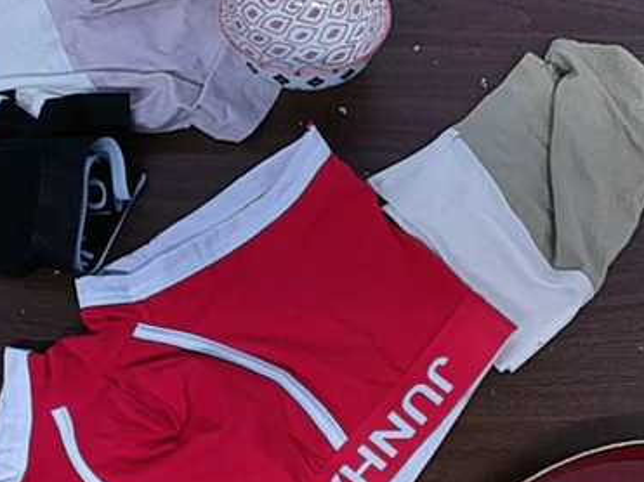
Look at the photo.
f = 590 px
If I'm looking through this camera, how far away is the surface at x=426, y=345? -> 0.338 meters
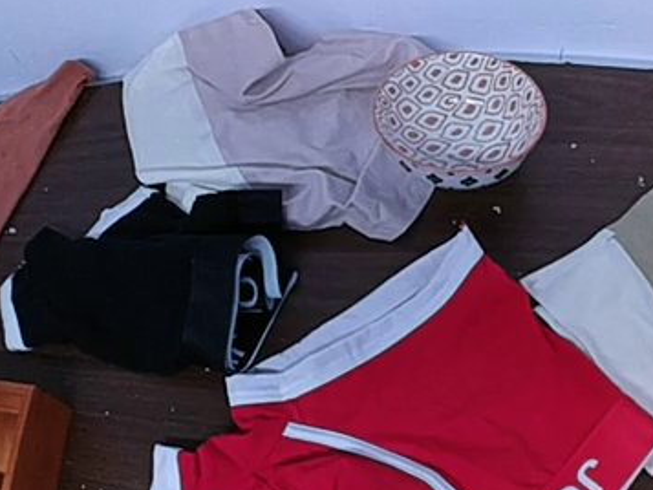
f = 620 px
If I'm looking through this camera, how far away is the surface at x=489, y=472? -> 0.324 meters
